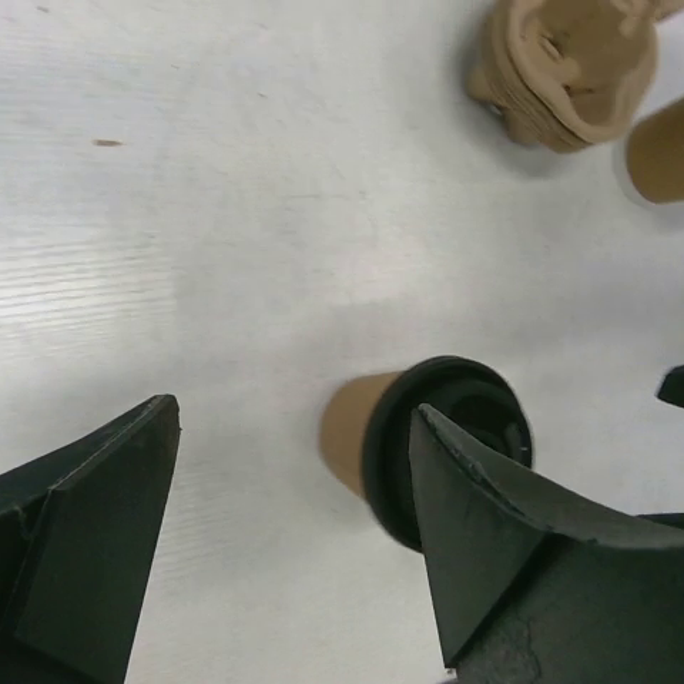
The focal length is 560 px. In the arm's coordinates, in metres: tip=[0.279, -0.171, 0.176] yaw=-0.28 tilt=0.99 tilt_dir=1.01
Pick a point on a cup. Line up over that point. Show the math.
Cup: pixel (359, 435)
Spot straight below the gripper: (184, 392)
Gap right in the image ≈ 0.072 m
Gap up in the image ≈ -0.018 m
Image right, in the arm's axes = (cos(yaw), sin(yaw)) = (cos(-0.28), sin(-0.28)) = (0.961, -0.276)
Image up, in the arm's axes = (-sin(yaw), cos(yaw)) = (0.276, 0.961)
Move = gap right × image right + gap up × image up = 0.072 × (0.961, -0.276) + (-0.018) × (0.276, 0.961) = (0.064, -0.037) m
New position = tip + move = (0.279, -0.171) + (0.064, -0.037) = (0.343, -0.208) m
Length of the move = √(0.064² + (-0.037)²) = 0.074 m
Lined up before the move (within 0.02 m)? 0.074 ≥ 0.02, so no
